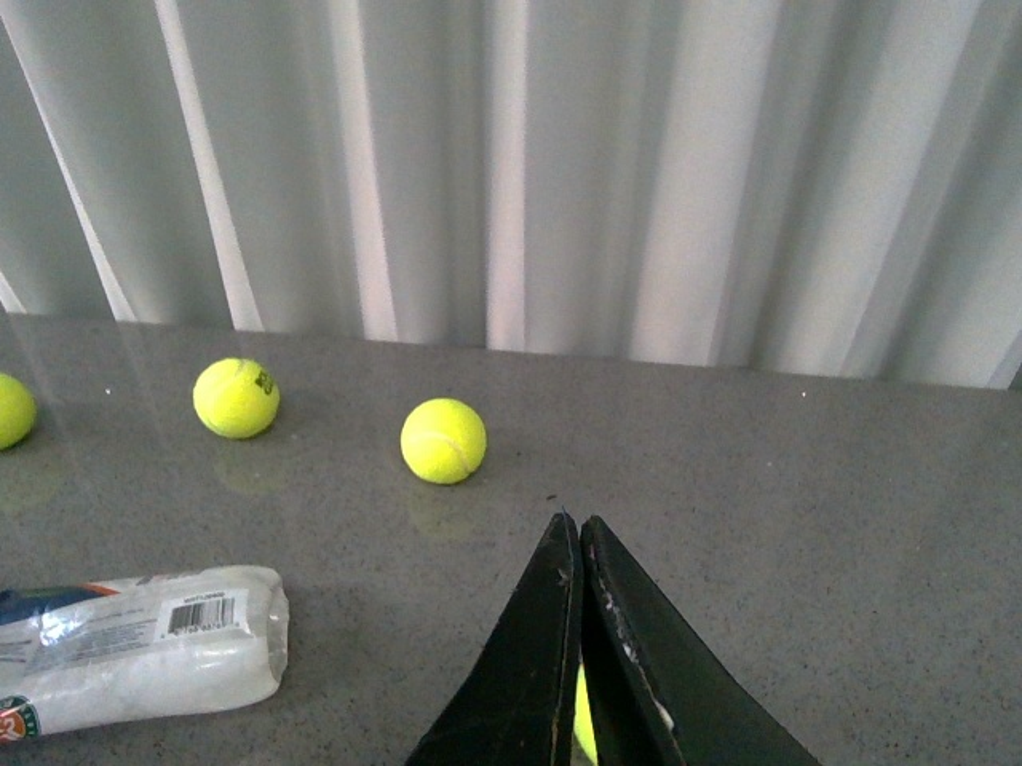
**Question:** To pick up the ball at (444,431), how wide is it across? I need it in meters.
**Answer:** 0.066 m

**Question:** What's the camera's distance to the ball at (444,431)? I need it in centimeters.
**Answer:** 48.3 cm

